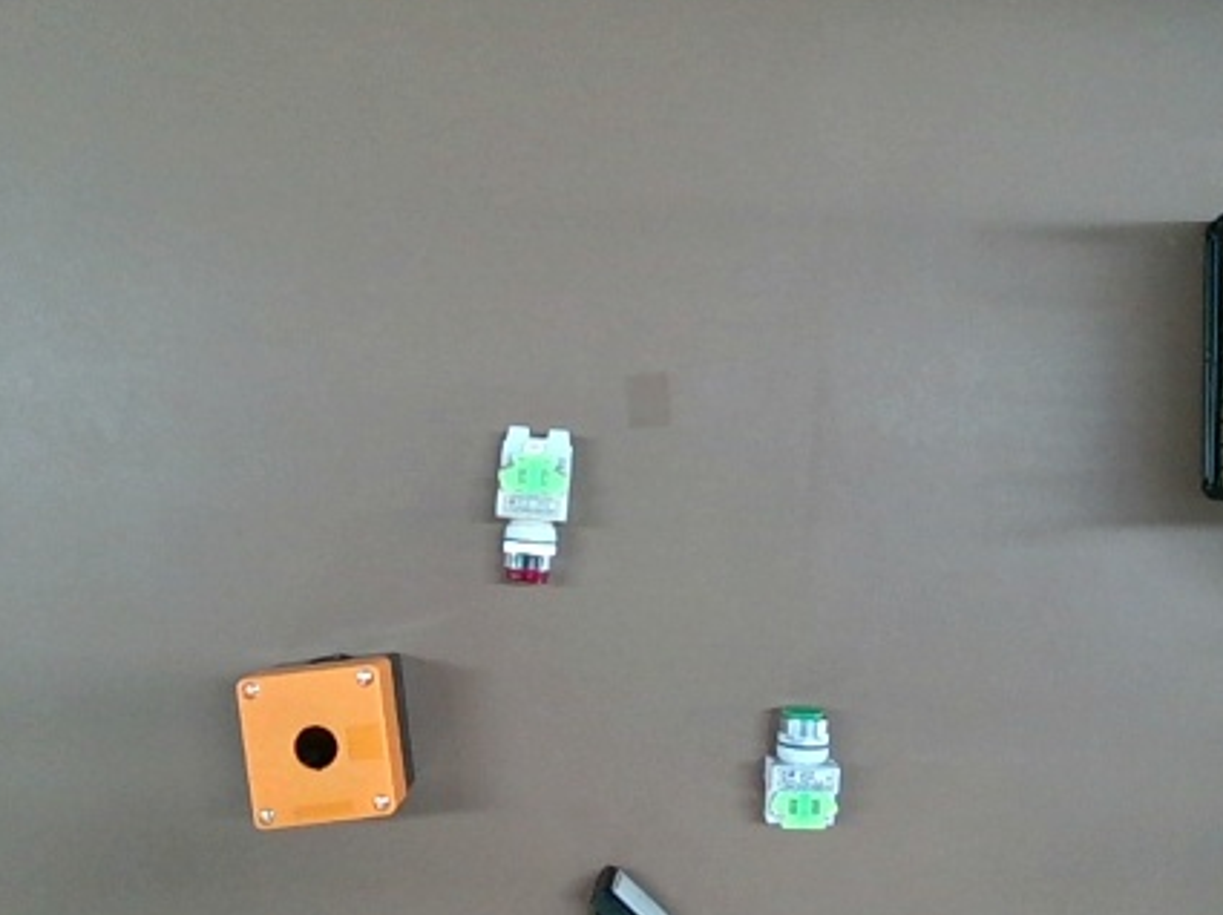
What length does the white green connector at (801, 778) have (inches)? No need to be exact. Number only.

3

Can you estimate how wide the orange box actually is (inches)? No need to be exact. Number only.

3

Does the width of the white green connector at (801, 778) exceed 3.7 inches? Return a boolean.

false

